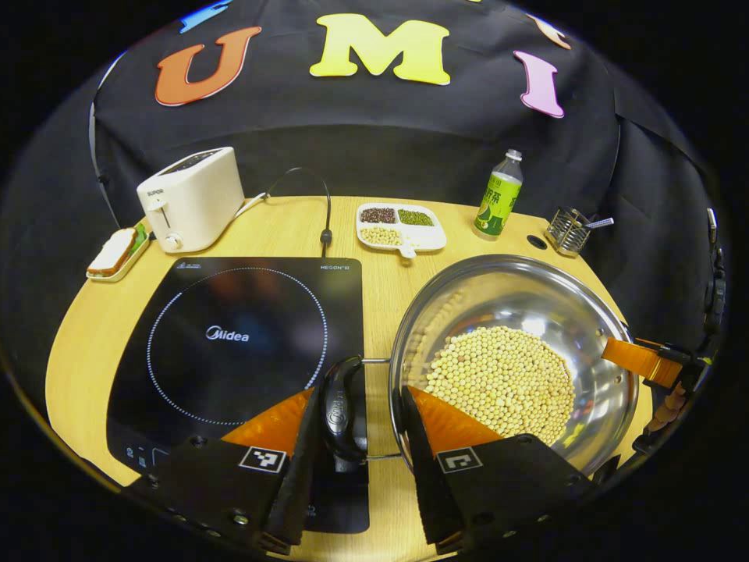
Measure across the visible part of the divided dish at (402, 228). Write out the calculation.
Physical size ≈ 14.1 cm
Edges: (357, 227), (445, 234)
Size in pixels = sqrt((445 - 357)^2 + (234 - 227)^2) = 88 px
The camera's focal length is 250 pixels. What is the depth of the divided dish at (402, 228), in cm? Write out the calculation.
Depth = focal length * physical size / size in pixels = 250 * 14.1 / 88 = 40.1 cm
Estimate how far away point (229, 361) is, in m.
0.18
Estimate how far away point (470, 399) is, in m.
0.18
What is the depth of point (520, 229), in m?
0.46
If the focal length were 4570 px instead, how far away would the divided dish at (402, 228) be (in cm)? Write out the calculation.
Depth = focal length * physical size / size in pixels = 4570 * 14.1 / 88 = 732.2 cm
